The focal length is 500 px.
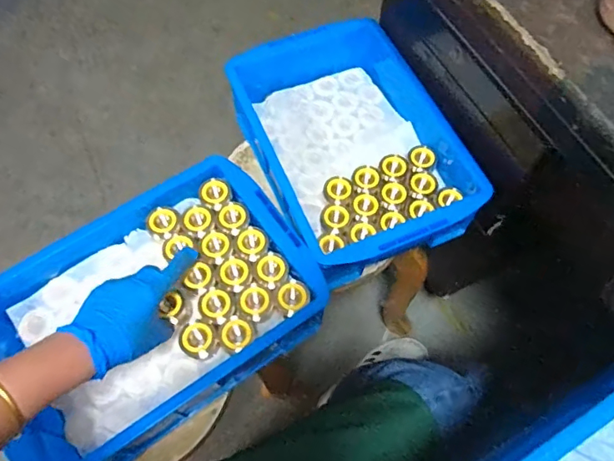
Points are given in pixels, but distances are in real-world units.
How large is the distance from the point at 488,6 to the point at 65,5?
4.717ft

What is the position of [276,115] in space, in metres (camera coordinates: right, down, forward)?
(-0.046, -0.172, 0.751)

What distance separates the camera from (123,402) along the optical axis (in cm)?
54.0

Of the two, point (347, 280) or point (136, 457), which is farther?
point (347, 280)

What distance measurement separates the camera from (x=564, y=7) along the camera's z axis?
43.6 cm

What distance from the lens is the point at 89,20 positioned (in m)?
1.47

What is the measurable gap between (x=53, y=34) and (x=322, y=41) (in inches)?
42.86

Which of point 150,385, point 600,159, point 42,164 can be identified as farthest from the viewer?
point 42,164

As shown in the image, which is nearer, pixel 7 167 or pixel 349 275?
pixel 349 275

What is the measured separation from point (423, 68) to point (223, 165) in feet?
1.00

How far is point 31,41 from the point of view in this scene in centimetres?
148.8

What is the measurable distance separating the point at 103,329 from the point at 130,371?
0.14 m

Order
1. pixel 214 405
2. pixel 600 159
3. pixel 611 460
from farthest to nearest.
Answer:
pixel 214 405, pixel 611 460, pixel 600 159

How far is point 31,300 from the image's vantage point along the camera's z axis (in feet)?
1.95

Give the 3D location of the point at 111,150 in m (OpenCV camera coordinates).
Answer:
(-0.490, -0.200, 1.259)

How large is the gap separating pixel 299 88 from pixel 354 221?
0.25 meters

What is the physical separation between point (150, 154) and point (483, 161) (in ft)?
3.05

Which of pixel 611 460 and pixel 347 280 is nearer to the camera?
pixel 611 460

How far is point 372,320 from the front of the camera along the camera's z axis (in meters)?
1.12

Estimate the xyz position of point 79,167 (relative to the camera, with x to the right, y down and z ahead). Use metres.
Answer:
(-0.571, -0.158, 1.261)

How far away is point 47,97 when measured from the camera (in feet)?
4.24

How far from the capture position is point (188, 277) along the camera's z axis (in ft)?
1.90

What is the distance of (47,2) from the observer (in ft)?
4.96
